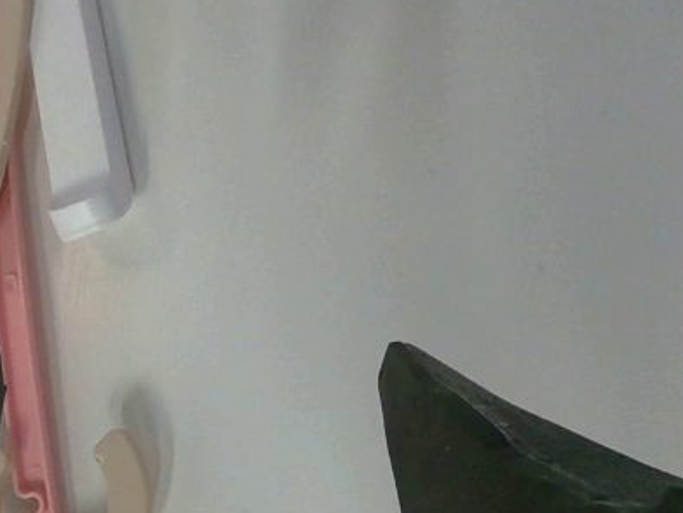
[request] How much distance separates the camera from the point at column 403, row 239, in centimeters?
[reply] Around 28.4 cm.
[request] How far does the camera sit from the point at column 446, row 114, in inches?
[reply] Around 11.6 in.
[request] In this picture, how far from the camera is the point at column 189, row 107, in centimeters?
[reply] Around 31.4 cm.
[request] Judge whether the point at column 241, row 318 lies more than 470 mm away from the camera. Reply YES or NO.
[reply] NO.
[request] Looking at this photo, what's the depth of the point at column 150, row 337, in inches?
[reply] Around 11.4 in.
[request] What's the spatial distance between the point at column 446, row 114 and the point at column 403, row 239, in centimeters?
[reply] Around 5.1 cm.
